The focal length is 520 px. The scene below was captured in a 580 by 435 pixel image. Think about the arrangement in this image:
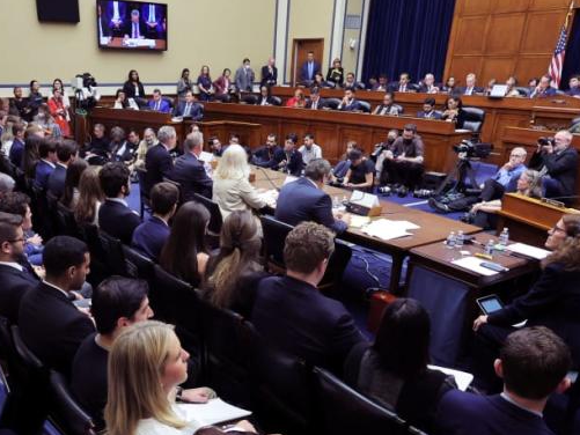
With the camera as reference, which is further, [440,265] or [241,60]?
[241,60]

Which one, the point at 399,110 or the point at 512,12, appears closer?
the point at 399,110

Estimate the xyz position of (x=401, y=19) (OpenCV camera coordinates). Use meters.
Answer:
(2.62, -4.84, 14.19)

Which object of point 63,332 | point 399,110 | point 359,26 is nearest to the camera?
point 63,332

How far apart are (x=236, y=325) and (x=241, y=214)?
622mm

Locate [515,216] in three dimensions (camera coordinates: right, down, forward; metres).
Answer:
(1.83, 0.02, 4.71)

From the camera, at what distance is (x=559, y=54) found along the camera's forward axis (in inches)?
439

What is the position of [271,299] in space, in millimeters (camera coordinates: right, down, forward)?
(-90, 366, 2309)

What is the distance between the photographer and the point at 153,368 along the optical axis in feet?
4.60

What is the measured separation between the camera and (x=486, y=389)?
319 cm

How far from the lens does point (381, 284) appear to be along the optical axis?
4.79 meters

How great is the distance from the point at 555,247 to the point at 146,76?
431 inches

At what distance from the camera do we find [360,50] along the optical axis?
14891 millimetres

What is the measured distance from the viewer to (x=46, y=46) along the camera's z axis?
10.8m

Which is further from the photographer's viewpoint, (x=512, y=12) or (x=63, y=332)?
(x=512, y=12)

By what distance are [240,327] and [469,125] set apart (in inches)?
315

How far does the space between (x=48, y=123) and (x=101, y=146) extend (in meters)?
2.18

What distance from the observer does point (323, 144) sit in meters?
9.57

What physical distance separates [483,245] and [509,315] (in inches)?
36.9

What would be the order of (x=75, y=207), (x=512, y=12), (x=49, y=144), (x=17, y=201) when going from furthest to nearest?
1. (x=512, y=12)
2. (x=49, y=144)
3. (x=75, y=207)
4. (x=17, y=201)

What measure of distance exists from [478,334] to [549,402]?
511mm

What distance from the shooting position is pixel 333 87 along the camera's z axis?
12623 mm

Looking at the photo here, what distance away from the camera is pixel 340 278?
14.5 feet
